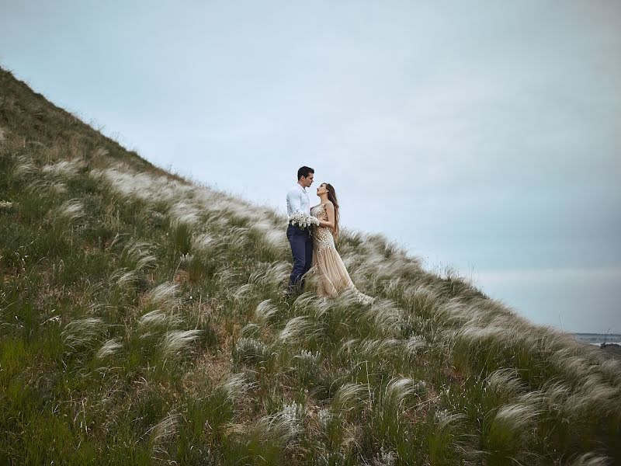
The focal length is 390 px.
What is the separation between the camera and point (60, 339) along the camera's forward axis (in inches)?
159

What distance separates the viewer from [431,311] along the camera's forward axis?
6848mm

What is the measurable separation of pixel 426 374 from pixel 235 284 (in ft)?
10.8

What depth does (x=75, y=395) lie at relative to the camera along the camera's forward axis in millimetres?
3538

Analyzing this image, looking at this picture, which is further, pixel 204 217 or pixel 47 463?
pixel 204 217

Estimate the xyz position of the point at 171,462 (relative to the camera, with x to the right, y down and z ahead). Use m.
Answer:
(-1.08, 1.80, 3.07)

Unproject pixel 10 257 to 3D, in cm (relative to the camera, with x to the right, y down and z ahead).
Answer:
(-413, 34, 543)

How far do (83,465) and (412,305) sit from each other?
547 cm

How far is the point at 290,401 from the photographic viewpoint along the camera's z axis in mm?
3917

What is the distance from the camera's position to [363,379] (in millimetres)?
4297

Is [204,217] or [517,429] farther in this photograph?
[204,217]

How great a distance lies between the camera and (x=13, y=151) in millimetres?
10017

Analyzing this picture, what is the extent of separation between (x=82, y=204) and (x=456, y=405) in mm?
7560

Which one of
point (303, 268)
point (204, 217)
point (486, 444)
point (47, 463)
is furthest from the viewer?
point (204, 217)

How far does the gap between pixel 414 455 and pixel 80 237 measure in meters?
6.16

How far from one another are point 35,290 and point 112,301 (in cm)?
90

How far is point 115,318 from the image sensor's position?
4.72 meters

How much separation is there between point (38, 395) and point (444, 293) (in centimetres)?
788

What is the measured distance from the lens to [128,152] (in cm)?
2015

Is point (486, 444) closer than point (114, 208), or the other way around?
point (486, 444)

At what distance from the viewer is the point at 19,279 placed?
196 inches

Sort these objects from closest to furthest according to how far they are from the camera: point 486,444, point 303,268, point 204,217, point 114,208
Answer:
point 486,444
point 303,268
point 114,208
point 204,217

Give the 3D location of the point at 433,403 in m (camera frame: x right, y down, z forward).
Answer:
(1.31, 1.81, 4.10)
